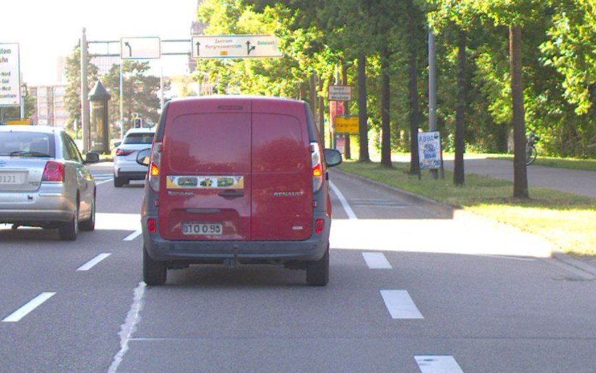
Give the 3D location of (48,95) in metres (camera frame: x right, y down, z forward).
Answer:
(-7.90, -2.87, 72.32)

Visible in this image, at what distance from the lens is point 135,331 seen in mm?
16871

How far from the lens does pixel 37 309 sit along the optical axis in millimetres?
18692

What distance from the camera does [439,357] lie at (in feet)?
49.2

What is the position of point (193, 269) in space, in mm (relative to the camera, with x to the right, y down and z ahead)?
(-951, 752, 20884)

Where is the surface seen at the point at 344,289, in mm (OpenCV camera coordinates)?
(423, 930, 20806)

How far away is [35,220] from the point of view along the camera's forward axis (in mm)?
28001

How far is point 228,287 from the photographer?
21062 millimetres

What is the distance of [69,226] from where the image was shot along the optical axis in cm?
2857

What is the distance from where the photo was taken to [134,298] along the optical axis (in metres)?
19.7

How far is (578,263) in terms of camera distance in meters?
24.9

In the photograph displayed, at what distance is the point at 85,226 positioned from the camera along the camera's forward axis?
93.1ft
